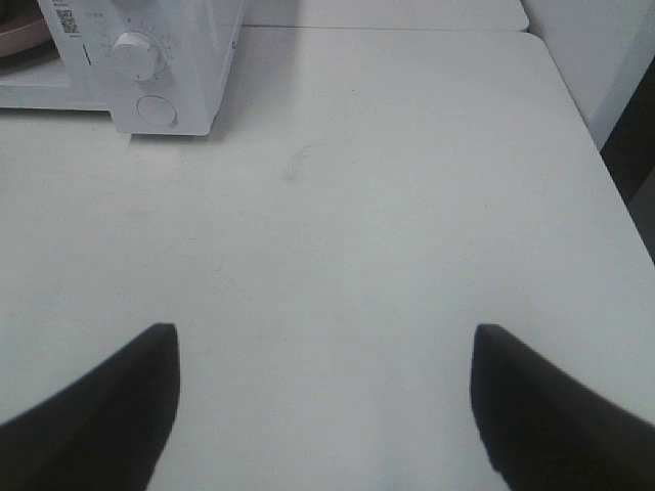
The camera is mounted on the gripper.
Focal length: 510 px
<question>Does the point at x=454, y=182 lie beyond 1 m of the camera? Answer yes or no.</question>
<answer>No.</answer>
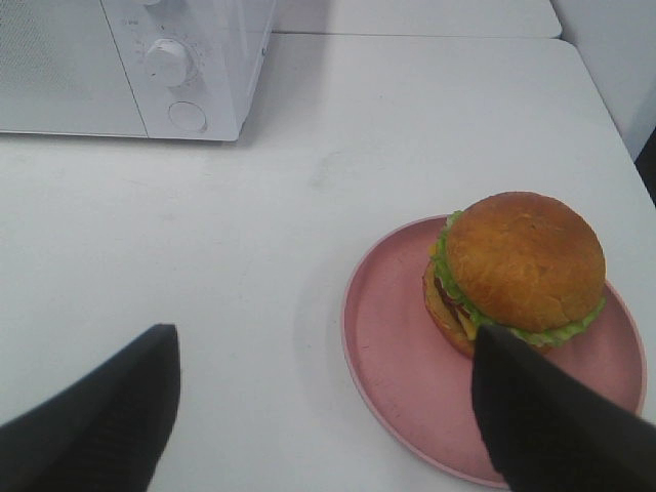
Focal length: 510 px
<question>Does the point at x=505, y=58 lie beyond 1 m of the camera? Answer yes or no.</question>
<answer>No.</answer>
